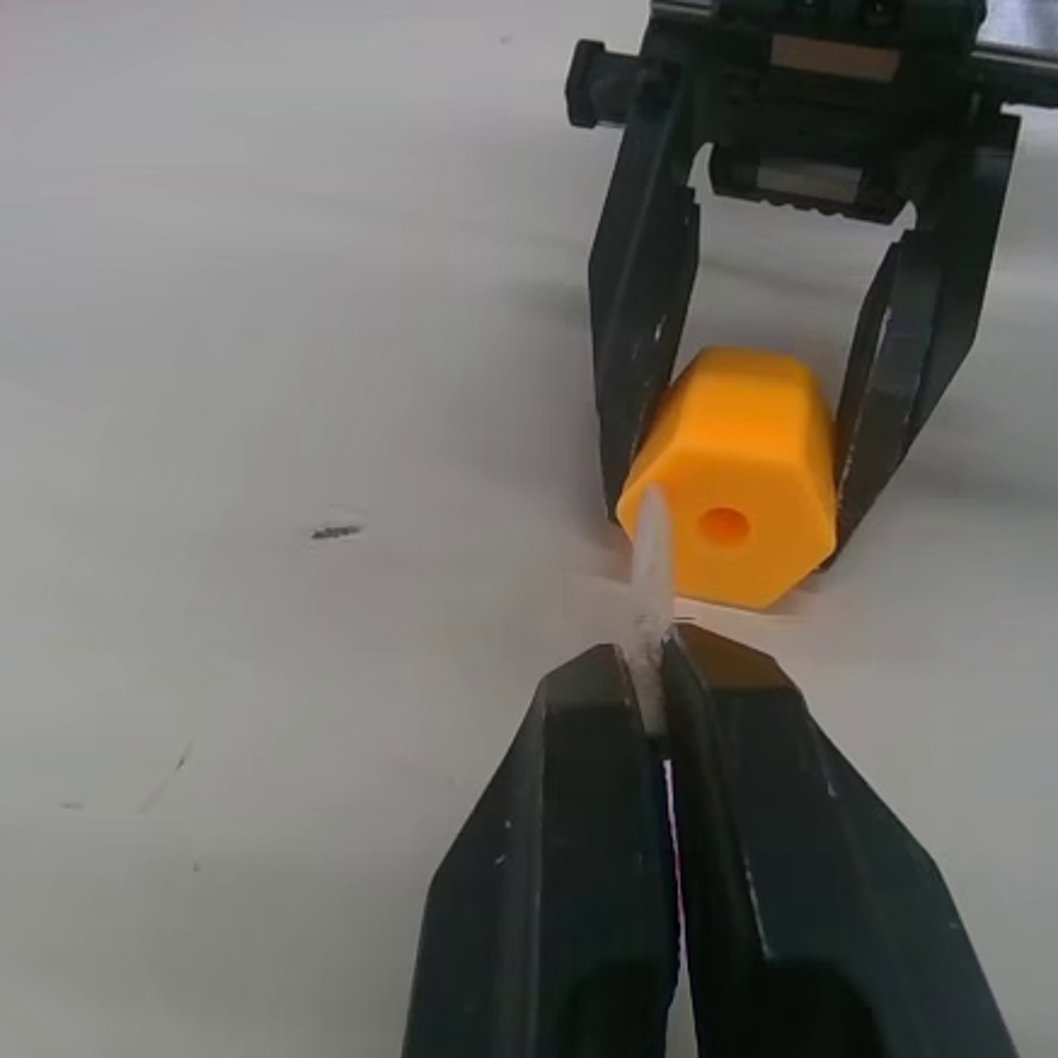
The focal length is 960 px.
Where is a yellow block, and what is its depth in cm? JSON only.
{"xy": [737, 449], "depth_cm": 13.9}
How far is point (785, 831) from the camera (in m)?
0.064
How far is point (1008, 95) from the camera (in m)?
0.146
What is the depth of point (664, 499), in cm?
14.3
